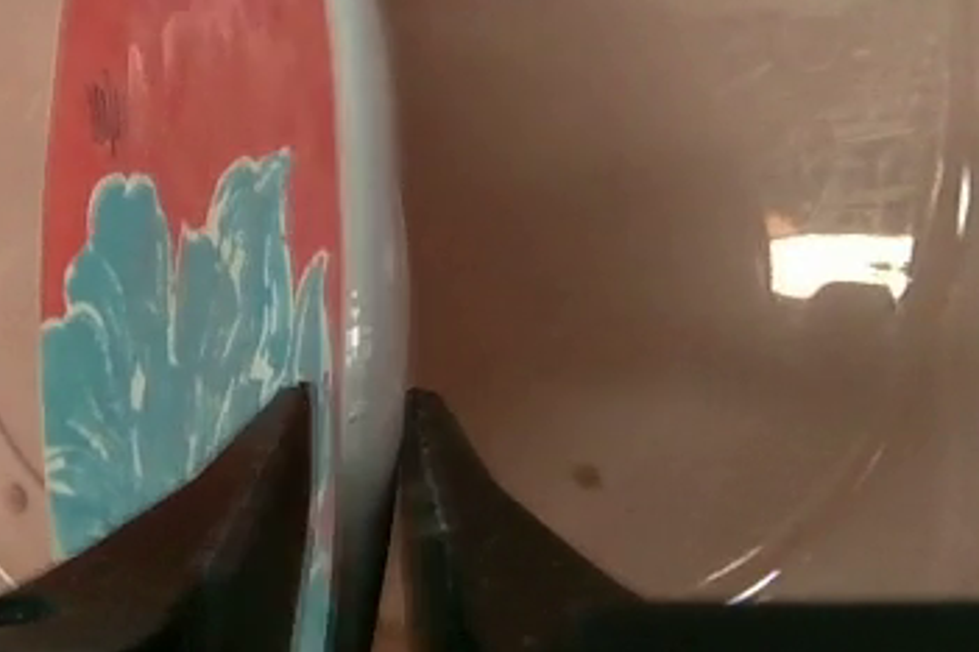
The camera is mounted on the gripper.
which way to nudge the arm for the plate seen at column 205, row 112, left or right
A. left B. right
A.

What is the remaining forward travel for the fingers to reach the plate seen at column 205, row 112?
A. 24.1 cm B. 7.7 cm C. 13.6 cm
B.

